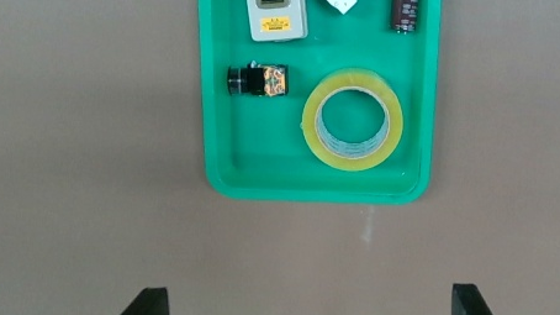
Question: What is the fingertip distance to the tray at pixel (258,157)?
Answer: 0.436 m

Question: Along the approach direction, how far must the gripper still advance to reach the yellow label?
Answer: 0.349 m

Question: The yellow label, left of the hand or right of it?
Answer: Left

Question: image from the wrist: is it up or down to get on the yellow label
Answer: Up

Question: How far in front of the tool tip does the tape at pixel (341,155) sit along the gripper's axis, ignoring sideways offset?
Answer: 0.374 m

Question: Is the tape at pixel (341,155) left or right of the gripper, and by how much?
Answer: Right by 0.007 m

